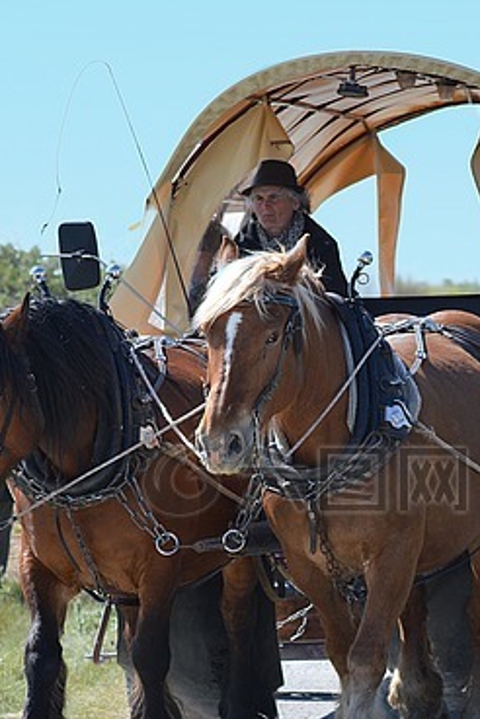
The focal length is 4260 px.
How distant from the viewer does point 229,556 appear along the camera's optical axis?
17.2 meters

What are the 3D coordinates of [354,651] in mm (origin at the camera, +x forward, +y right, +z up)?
(15482, 415, -1064)

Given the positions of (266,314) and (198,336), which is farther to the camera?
(198,336)

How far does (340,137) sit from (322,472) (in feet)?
27.8

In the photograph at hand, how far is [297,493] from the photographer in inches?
602

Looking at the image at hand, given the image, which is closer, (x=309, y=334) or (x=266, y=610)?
(x=309, y=334)

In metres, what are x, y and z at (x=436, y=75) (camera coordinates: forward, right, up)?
(19.12, 0.88, 1.27)

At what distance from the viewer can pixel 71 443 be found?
633 inches

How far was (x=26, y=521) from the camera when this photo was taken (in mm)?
16366

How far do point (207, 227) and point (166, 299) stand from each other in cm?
42

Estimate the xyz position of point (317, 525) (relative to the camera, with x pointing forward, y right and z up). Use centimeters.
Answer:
(1560, 28, -61)

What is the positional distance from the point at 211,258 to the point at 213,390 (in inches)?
251

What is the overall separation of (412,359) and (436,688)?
195 centimetres

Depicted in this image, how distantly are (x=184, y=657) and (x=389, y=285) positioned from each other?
679 centimetres

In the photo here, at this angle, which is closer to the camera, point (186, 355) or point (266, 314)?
point (266, 314)

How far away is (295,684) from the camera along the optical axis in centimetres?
2511

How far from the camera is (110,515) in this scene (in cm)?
1630

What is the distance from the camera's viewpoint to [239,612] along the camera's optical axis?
17.8 metres

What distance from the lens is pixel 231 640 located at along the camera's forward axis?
58.9 feet

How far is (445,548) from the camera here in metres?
16.9

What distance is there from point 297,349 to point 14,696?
752cm
